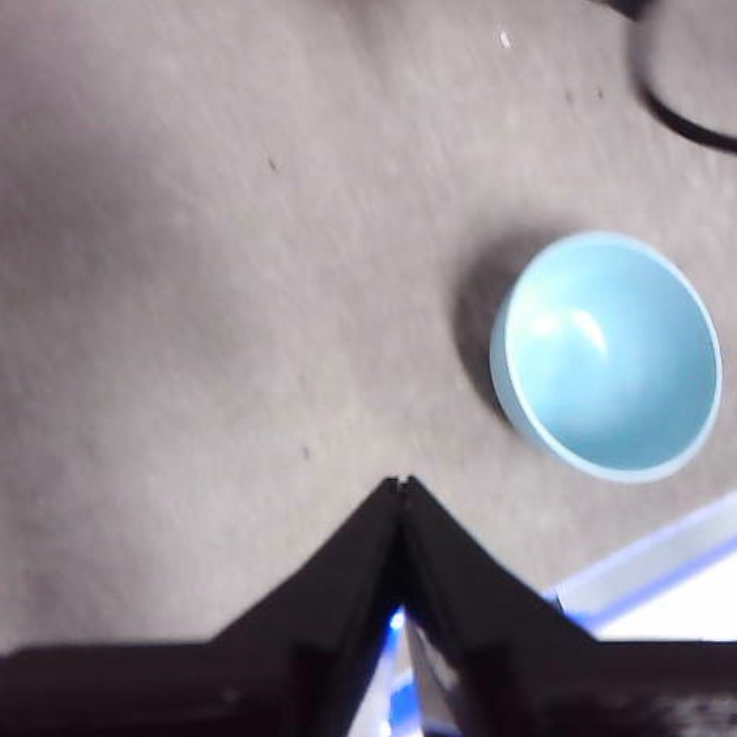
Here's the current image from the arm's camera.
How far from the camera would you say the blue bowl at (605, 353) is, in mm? roughly 398 mm
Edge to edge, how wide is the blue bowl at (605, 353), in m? roughly 0.118 m
